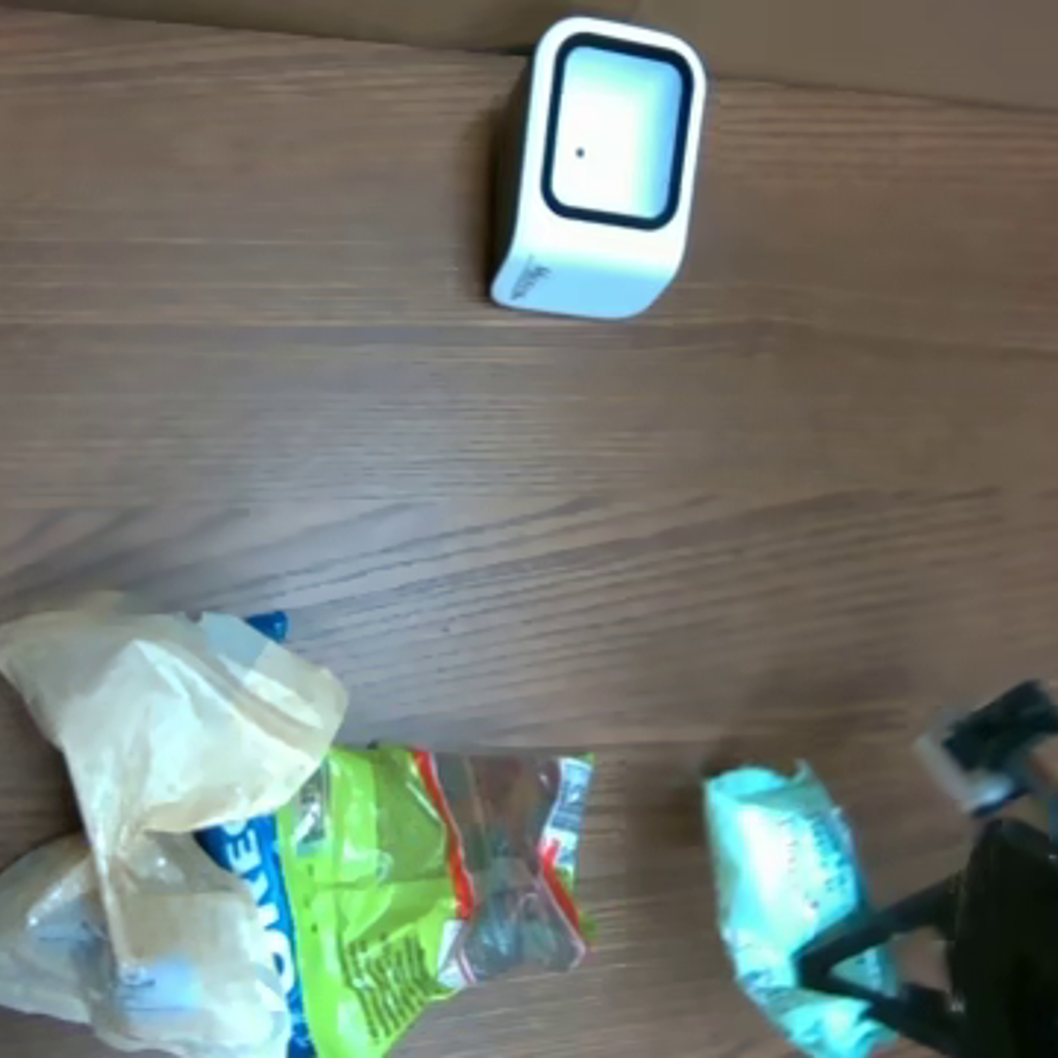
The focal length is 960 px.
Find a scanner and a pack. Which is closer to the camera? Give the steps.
Scanner: at (601, 168), depth ≈ 46.2 cm
Pack: at (786, 900), depth ≈ 38.9 cm
Comparison: 38.9 < 46.2
Closer: pack
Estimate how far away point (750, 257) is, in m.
0.562
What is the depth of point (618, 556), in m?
0.511
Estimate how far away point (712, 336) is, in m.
0.548
